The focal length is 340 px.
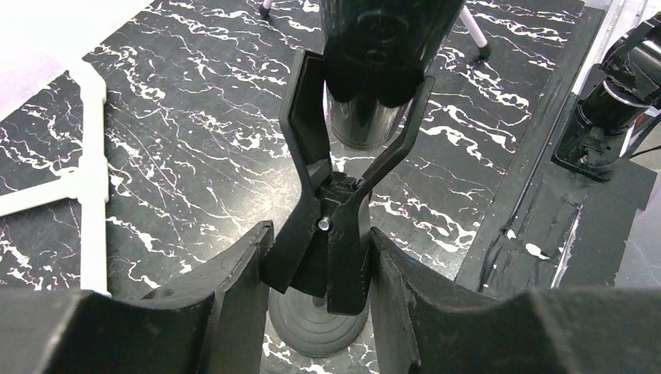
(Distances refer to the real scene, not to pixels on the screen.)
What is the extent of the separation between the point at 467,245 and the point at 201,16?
60.0 centimetres

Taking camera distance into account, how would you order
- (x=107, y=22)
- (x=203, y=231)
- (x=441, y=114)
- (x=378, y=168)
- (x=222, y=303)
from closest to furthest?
(x=222, y=303) < (x=378, y=168) < (x=203, y=231) < (x=441, y=114) < (x=107, y=22)

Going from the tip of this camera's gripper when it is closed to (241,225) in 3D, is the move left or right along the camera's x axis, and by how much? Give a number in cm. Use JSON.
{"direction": "left", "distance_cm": 10.3}

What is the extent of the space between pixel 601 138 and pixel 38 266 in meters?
0.748

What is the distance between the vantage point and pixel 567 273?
14.80 inches

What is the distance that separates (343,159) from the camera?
0.462 meters

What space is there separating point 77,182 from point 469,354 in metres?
0.521

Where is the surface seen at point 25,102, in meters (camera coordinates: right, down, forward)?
(-0.493, -0.145, 0.549)

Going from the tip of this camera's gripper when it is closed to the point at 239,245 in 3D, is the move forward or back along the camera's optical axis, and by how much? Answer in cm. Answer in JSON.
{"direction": "back", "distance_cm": 3.7}

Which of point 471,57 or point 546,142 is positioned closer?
point 546,142

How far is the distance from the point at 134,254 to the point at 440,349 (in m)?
0.447

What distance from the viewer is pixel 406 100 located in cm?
10.9

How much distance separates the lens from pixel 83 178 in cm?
43.9

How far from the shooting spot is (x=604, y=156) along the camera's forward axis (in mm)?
433

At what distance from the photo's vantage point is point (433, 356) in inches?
2.36

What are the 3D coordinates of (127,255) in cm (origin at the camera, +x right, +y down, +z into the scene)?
(-24.7, 8.1, 41.9)

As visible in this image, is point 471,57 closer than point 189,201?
No

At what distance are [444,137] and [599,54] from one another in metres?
0.304

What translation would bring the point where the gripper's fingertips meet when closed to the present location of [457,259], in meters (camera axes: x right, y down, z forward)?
(0.158, 0.064, 0.243)

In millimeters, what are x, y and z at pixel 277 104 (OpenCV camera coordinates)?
(-71, -130, 514)

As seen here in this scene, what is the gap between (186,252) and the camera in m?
0.416

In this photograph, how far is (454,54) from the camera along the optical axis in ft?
1.771

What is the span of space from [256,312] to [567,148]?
49.1 centimetres

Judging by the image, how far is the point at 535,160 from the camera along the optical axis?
0.446 m

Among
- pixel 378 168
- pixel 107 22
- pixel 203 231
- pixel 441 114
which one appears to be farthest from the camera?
pixel 107 22

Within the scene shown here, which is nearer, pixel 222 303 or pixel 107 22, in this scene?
pixel 222 303

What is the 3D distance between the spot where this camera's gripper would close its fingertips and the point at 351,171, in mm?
308
